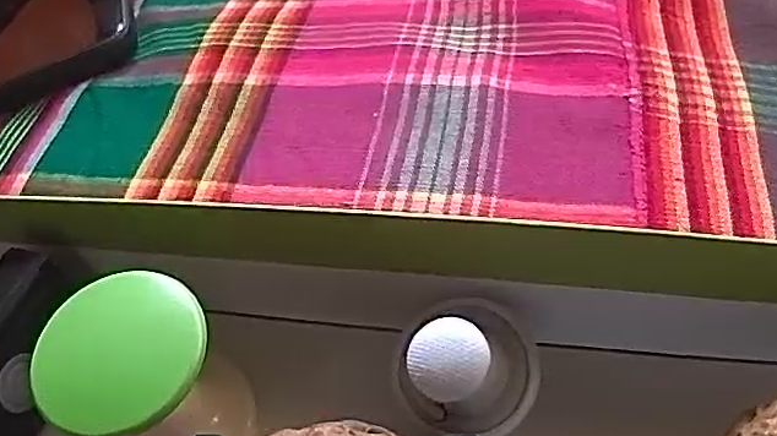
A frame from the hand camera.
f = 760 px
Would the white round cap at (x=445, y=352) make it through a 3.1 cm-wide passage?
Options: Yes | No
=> Yes
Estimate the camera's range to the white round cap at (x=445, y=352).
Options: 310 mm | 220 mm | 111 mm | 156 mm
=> 111 mm
